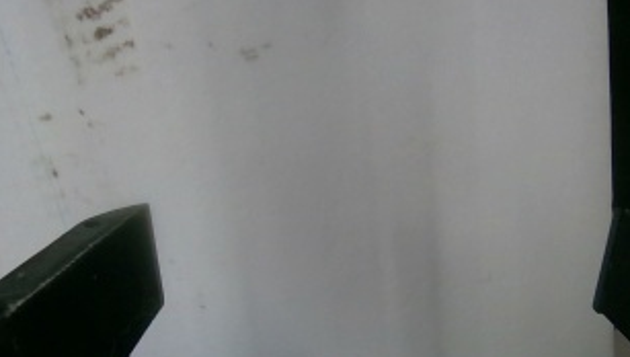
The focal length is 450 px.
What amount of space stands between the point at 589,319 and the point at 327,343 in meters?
0.14

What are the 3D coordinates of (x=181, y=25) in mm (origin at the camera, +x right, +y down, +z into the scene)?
(-67, -77, 232)

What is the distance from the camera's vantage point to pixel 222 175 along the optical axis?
9.55 inches

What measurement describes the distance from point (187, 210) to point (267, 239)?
4.8cm

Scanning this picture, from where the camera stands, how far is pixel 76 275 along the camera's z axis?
6.9 centimetres

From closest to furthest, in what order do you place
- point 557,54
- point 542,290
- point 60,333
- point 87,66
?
point 60,333 < point 557,54 < point 542,290 < point 87,66

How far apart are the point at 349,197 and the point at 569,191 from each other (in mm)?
106

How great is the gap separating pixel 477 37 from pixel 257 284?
0.17 meters

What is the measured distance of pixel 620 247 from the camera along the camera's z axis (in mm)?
78

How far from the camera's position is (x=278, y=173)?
0.24 metres

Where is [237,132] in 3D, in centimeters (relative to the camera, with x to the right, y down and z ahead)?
(-4.0, -2.4, 23.7)

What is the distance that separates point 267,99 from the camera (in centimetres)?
23.0

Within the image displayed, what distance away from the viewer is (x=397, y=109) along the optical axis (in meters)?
0.22

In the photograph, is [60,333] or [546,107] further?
[546,107]

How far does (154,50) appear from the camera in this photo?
0.778 ft

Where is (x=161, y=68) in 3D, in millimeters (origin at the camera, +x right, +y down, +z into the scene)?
(-80, -57, 238)

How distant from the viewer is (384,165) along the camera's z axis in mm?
224

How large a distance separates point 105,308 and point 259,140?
0.543 ft

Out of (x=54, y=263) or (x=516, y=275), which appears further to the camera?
(x=516, y=275)

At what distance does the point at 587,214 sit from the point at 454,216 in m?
0.06

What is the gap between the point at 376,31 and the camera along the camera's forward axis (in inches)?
8.39

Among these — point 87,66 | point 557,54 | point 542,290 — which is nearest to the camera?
point 557,54

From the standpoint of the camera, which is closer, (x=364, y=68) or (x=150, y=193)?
(x=364, y=68)
